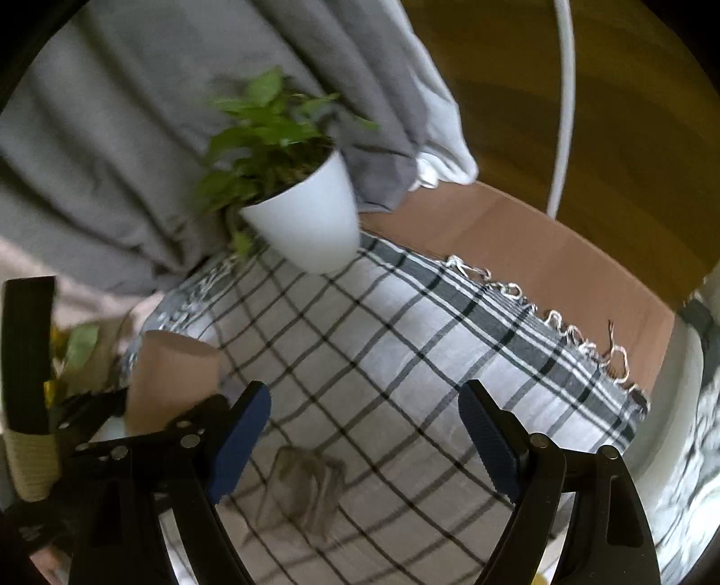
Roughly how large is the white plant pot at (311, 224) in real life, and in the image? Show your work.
Physical size ≈ 11.8 cm
Opposite edges: (275, 248), (354, 199)
Apparent size = sqrt((354 - 275)^2 + (248 - 199)^2) = 93 px
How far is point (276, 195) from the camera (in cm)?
25.4
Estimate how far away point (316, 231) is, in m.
0.315
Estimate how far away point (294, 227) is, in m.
0.295
